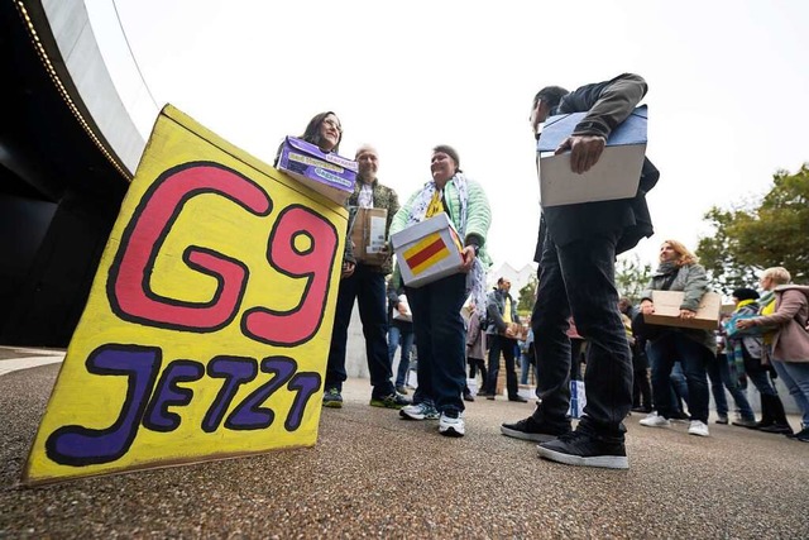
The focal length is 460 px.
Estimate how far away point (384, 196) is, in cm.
293.2
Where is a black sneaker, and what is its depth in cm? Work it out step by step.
Pixel: (585, 452)
Edge pixels: (539, 445), (626, 457)
Apparent size = sqrt((626 - 539)^2 + (457 - 445)^2) = 88 px
Real size ≈ 31.4 cm
Depth = focal length * real size / apparent size = 460 * 31.4 / 88 = 164.1 cm
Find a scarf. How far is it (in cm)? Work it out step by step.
Pixel: (462, 229)
Edge pixels: (431, 181), (484, 305)
Apparent size = sqrt((484 - 431)^2 + (305 - 181)^2) = 135 px
Real size ≈ 75.6 cm
Depth = focal length * real size / apparent size = 460 * 75.6 / 135 = 257.6 cm
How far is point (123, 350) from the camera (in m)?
1.10
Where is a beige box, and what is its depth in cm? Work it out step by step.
Pixel: (427, 251)
Edge pixels: (402, 273), (454, 228)
Apparent size = sqrt((454 - 402)^2 + (273 - 228)^2) = 69 px
Real size ≈ 33.6 cm
Depth = focal length * real size / apparent size = 460 * 33.6 / 69 = 224.0 cm
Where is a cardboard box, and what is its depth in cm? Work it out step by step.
Pixel: (603, 172)
Edge pixels: (540, 178), (645, 147)
Apparent size = sqrt((645 - 540)^2 + (178 - 147)^2) = 109 px
Real size ≈ 39.1 cm
Depth = focal length * real size / apparent size = 460 * 39.1 / 109 = 165.0 cm
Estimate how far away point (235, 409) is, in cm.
129.5
